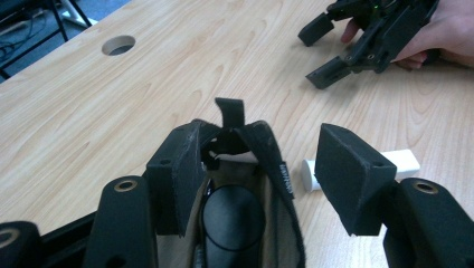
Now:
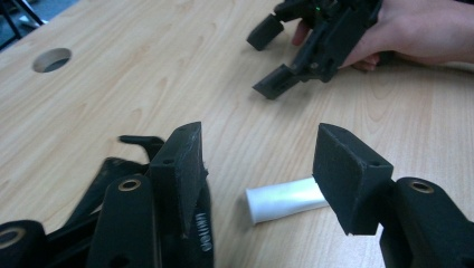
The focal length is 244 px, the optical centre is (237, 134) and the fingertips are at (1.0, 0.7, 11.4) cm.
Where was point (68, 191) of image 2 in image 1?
[140, 154]
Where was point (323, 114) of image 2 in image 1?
[370, 104]
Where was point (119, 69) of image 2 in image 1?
[178, 56]
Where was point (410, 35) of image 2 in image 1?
[462, 34]
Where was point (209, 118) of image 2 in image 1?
[264, 102]
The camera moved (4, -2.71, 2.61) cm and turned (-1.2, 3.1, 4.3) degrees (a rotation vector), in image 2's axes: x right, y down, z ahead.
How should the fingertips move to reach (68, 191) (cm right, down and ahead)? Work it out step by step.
Same point in image 1: (140, 154)
Lens distortion: small
Without the rotation = (140, 154) rotated by (1.2, -3.1, -4.3) degrees = (126, 157)
Shift in x = 126 - 68 = 58 px
Pixels from centre = 126 - 237 = -111 px
Depth = (focal length * move right - pixels from centre * move ahead) / shift = (244 * 4 - (-111) * 2.61) / 58 = (976 - (-289.71)) / 58 = 1265.71 / 58 = 21.8 cm
Right of the camera ~ -15.2 cm
Down from the camera ~ 5.2 cm
Offset = (right, down, depth) - fingertips = (-15.2, 5.2, 21.8) - (1.0, 0.7, 11.4) = (-16.2, 4.5, 10.4) cm
If I closed now, would that point be between the fingertips? no
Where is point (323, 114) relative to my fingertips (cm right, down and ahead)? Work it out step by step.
Same point in image 1: (370, 104)
Lens distortion: small
Without the rotation = (370, 104) rotated by (1.2, -3.1, -4.3) degrees = (351, 91)
Shift in x = 351 - 323 = 28 px
Pixels from centre = 351 - 237 = 114 px
Depth = (focal length * move right - pixels from centre * move ahead) / shift = (244 * 4 - 114 * 2.61) / 28 = (976 - 297.54) / 28 = 678.46 / 28 = 24.2 cm
Right of the camera = (x - centre x) * depth / focal length = (323 - 237) * 24.2 / 244 = 8.5 cm
Down from the camera = (y - centre y) * depth / focal length = (114 - 134) * 24.2 / 244 = -2.0 cm
Offset = (right, down, depth) - fingertips = (8.5, -2.0, 24.2) - (1.0, 0.7, 11.4) = (7.5, -2.7, 12.8) cm
If I closed now, would that point be between the fingertips? no
